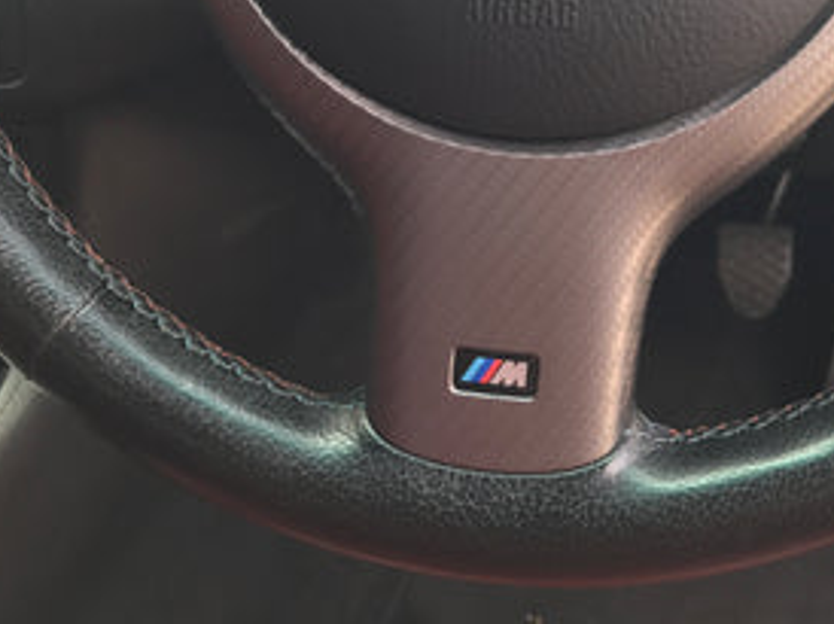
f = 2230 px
If you measured the m badge with a tape, what would you get along its longest side? Approximately 1.8 centimeters
Let me know the depth of the m badge. Approximately 47.3 centimeters
